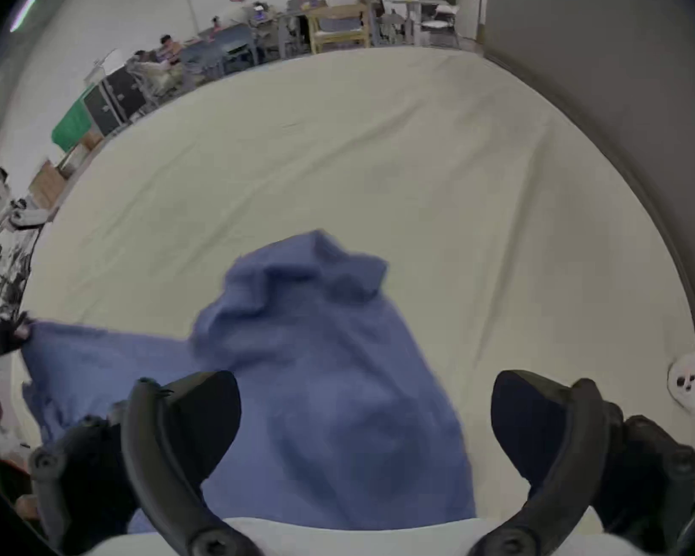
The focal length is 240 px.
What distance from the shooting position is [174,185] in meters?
0.324

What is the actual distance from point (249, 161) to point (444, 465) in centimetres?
41.3

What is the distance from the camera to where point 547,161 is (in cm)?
25.0

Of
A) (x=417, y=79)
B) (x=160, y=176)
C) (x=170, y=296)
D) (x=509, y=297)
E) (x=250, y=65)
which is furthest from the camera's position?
(x=250, y=65)

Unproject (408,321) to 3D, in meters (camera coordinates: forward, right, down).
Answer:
(0.184, 0.048, 0.035)

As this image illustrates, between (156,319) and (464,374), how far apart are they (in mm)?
304

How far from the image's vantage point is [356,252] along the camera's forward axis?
21.8cm

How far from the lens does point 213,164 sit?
1.079 ft

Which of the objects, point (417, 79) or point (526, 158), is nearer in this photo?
point (526, 158)

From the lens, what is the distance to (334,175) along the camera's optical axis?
0.889ft

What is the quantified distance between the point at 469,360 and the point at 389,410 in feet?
0.233

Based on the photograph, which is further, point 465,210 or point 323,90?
point 323,90

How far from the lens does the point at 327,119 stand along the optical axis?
0.344 meters

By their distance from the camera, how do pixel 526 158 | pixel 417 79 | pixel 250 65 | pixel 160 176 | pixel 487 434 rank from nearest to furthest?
pixel 487 434 → pixel 526 158 → pixel 160 176 → pixel 417 79 → pixel 250 65

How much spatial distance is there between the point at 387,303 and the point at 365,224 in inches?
3.38

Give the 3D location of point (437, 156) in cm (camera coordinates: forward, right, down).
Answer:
(26.9, 11.3, -15.4)

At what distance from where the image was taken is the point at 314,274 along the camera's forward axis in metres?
0.199

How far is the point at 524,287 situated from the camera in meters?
0.181

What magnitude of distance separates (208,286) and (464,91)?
584 mm

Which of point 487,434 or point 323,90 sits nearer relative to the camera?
point 487,434

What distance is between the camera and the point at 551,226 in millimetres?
203

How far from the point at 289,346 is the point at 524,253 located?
0.761 feet

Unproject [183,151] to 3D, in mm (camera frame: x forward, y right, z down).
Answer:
(386, -349, -255)
